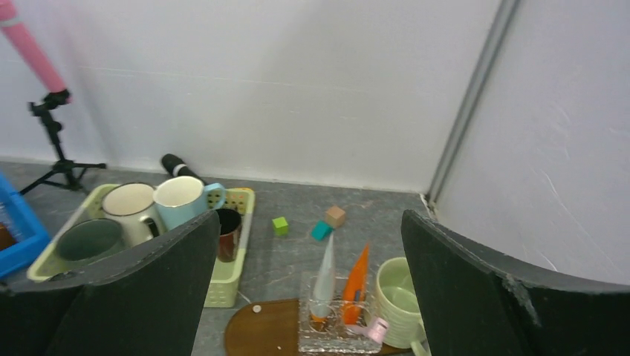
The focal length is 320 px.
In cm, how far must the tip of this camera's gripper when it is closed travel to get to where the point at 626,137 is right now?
38.9

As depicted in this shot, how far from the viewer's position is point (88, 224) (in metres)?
0.518

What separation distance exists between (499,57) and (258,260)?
0.576m

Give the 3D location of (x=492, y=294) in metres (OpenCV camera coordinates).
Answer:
(0.042, 0.027, 0.074)

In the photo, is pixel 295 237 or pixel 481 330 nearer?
pixel 481 330

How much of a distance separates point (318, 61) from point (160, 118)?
378mm

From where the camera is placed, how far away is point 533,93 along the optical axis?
0.486 m

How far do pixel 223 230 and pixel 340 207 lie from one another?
27.0cm

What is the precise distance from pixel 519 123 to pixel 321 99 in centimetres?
36.7

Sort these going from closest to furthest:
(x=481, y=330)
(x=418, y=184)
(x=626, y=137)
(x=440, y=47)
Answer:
(x=481, y=330)
(x=626, y=137)
(x=440, y=47)
(x=418, y=184)

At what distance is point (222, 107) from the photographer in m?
0.703

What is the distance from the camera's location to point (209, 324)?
1.608 ft

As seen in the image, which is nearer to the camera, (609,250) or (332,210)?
(609,250)

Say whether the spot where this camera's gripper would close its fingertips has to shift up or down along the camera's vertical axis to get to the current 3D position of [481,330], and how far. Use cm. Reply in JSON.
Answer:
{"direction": "down", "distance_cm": 2.1}

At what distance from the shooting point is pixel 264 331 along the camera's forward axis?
1.511 ft

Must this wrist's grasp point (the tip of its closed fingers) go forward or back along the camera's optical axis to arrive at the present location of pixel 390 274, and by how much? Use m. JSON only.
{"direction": "forward", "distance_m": 0.335}

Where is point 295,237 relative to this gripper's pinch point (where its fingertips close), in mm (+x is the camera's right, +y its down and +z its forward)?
(-35, 101, 492)

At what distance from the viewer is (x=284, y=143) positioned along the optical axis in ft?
2.455

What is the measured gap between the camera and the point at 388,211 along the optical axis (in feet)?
2.375

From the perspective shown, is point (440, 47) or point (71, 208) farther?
point (71, 208)

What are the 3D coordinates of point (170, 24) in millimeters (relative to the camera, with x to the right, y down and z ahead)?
(-272, -295, 607)

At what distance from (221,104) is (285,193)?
0.797 feet

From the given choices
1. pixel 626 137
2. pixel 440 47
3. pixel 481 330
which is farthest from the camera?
pixel 440 47

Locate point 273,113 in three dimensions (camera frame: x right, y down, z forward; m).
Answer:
(-0.089, -0.144, 0.706)

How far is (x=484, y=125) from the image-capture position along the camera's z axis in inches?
24.41

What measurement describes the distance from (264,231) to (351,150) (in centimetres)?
27.5

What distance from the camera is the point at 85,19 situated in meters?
0.607
